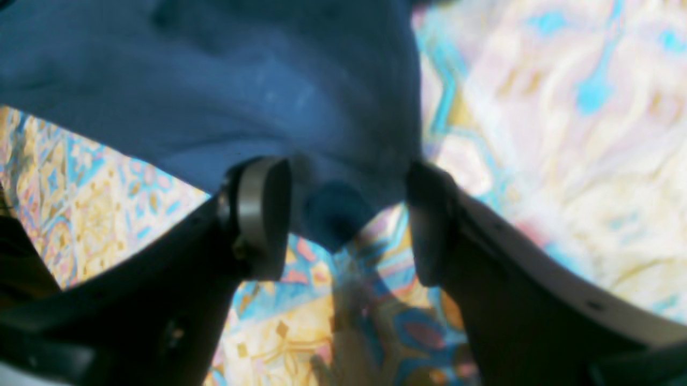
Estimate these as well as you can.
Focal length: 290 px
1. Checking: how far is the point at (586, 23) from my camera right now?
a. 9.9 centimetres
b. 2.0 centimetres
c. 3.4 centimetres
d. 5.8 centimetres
a.
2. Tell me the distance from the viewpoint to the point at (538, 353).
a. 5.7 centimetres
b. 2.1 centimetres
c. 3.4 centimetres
a.
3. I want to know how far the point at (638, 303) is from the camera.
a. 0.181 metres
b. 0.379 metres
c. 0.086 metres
c.
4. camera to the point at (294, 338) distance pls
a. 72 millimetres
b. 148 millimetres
b.
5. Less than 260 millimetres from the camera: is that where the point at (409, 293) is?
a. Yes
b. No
a.
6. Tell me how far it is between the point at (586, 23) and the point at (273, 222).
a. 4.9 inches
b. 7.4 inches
a.
